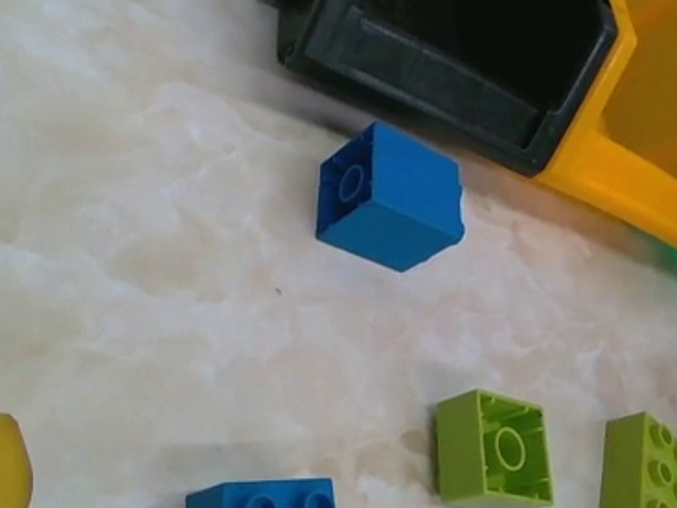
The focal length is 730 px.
distance pixel [230, 387] and pixel [676, 210]
Options: 24 cm | 14 cm
-> 24 cm
Could you estimate how far pixel [230, 387] is from the camera?
Options: 10 cm | 21 cm | 2 cm | 5 cm
-> 21 cm
Tell me the distance from the camera to pixel [676, 210].
Options: 34 cm | 73 cm
-> 34 cm
Estimate depth: pixel [287, 284].
Options: 23 cm | 11 cm | 7 cm | 16 cm
-> 23 cm
Which of pixel [210, 15] or pixel [98, 352] is the shorter distance from the camera?
Options: pixel [210, 15] | pixel [98, 352]
-> pixel [98, 352]
Verify: pixel [26, 328] has smaller depth from the camera than pixel [440, 277].
Options: Yes | No
-> Yes
